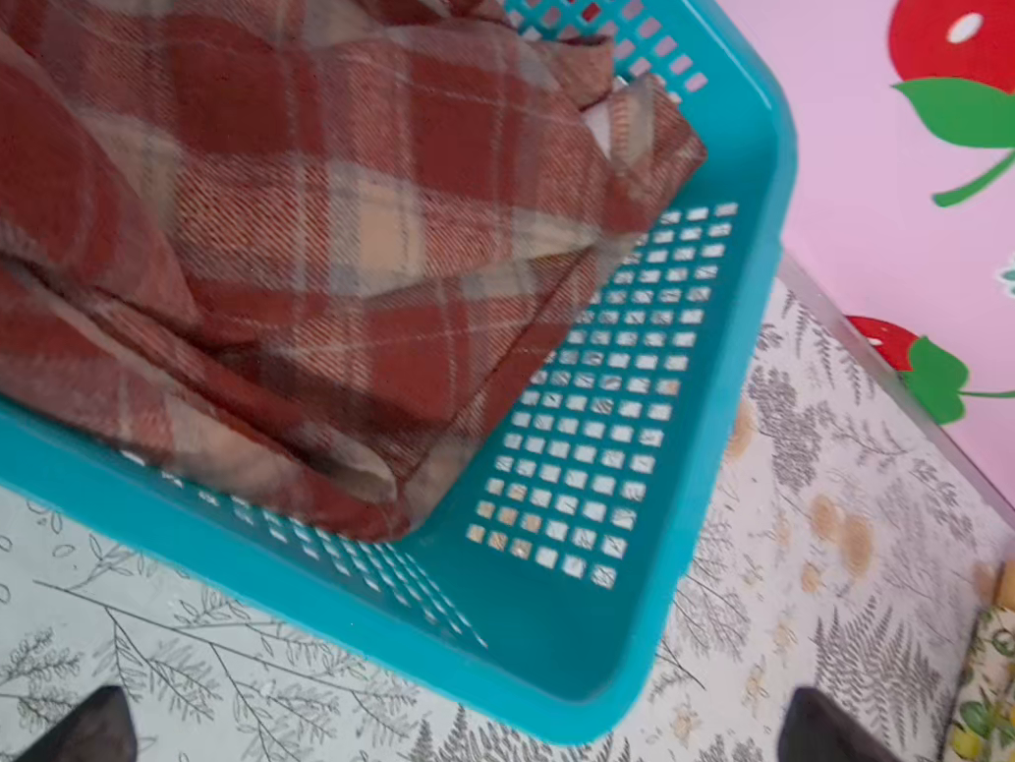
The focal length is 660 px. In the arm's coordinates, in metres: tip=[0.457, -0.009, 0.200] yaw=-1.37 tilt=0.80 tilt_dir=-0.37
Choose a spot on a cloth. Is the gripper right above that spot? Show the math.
Cloth: at (209, 183)
Where the gripper would land: (291, 618)
Offset right in the image: about -0.021 m
Offset up in the image: about 0.118 m
Image right, in the arm's axes = (cos(yaw), sin(yaw)) = (cos(-1.37), sin(-1.37)) = (0.199, -0.980)
Image up, in the arm's axes = (-sin(yaw), cos(yaw)) = (0.980, 0.199)
Move = offset right * image right + offset up * image up = -0.021 * (0.199, -0.980) + 0.118 * (0.980, 0.199) = (0.111, 0.044) m
Target = tip + move = (0.457, -0.009) + (0.111, 0.044) = (0.568, 0.035) m
Distance to move = sqrt(0.111^2 + 0.044^2) = 0.119 m
Lined up (within 0.02 m)? 0.119 >= 0.02, so no
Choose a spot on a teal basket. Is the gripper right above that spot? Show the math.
Teal basket: at (518, 605)
Where the gripper would land: (291, 618)
Offset right in the image: about 0.095 m
Offset up in the image: about -0.011 m
Image right, in the arm's axes = (cos(yaw), sin(yaw)) = (cos(-1.37), sin(-1.37)) = (0.199, -0.980)
Image up, in the arm's axes = (-sin(yaw), cos(yaw)) = (0.980, 0.199)
Move = offset right * image right + offset up * image up = 0.095 * (0.199, -0.980) + (-0.011) * (0.980, 0.199) = (0.008, -0.095) m
Target = tip + move = (0.457, -0.009) + (0.008, -0.095) = (0.465, -0.104) m
Distance to move = sqrt(0.008^2 + (-0.095)^2) = 0.095 m
Lined up (within 0.02 m)? 0.095 >= 0.02, so no
